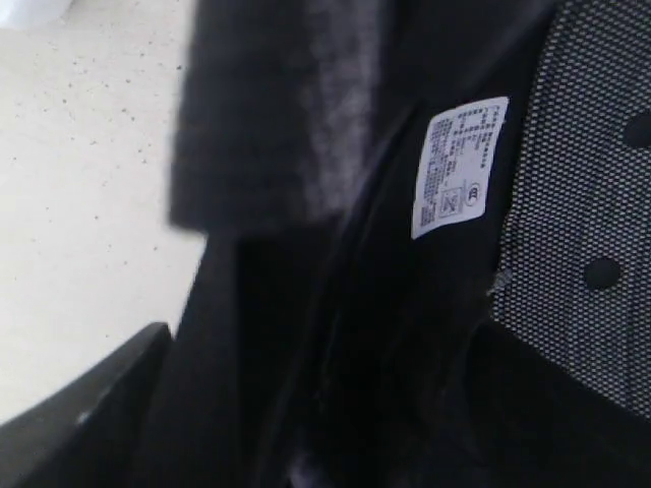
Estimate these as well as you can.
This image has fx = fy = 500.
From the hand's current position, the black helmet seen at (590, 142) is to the right.
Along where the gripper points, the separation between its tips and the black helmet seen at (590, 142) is 70 millimeters.
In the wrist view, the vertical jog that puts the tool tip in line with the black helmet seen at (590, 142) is 37 millimeters up.
